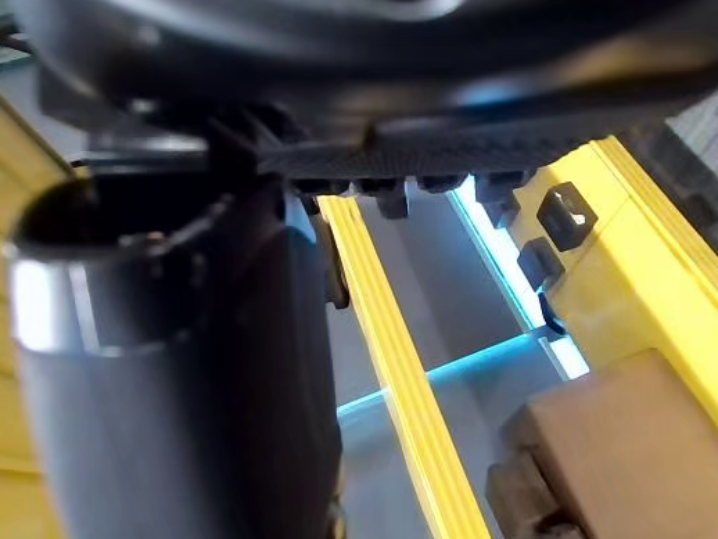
Q1. Which object has the greater depth, the spot at 717,140 or the spot at 649,104? Answer in a sentence.
A1. The spot at 717,140, it's more distant.

Q2. If I'm looking through this camera, how far away is the spot at 513,139? Answer in a sentence.
A2. The camera is 6.3 cm from the spot at 513,139.

Q3. For this photo, is the spot at 548,498 or the spot at 305,326 closer to the camera? Answer in a sentence.
A3. The spot at 305,326 is nearer.

Q4. What is the depth value of the spot at 290,414? Tell me briefly.
A4. Maybe 6.6 cm.

Q5. Estimate the distance from the camera to the spot at 316,319. Tell me briefly.
A5. Roughly 7.7 cm from the viewpoint.

Q6. Next, the distance between the spot at 649,104 and the spot at 305,326. Answer in a sentence.
A6. I get 5.9 cm.

Q7. Any idea how far the spot at 717,140 is from the spot at 513,139? Tell me briefly.
A7. 105.8 cm

